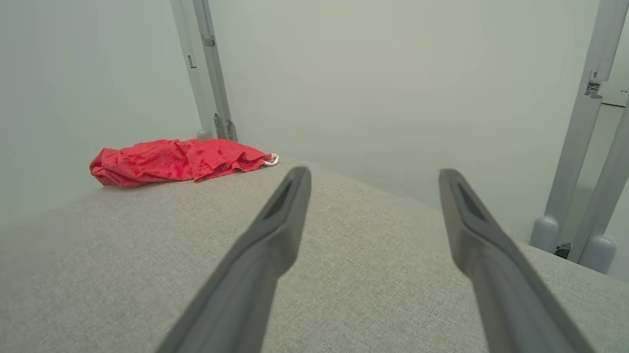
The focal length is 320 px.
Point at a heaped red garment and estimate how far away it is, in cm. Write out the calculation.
Location: (162, 160)
Edges: (90, 168), (264, 153)
Size in pixels = √((264 - 90)² + (168 - 153)²) = 175 px
Real size ≈ 25.1 cm
Distance from the camera = focal length · real size / size in pixels = 320 · 25.1 / 175 = 45.9 cm
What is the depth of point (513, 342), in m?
0.060
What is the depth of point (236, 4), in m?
0.870
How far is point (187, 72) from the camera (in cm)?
90.7
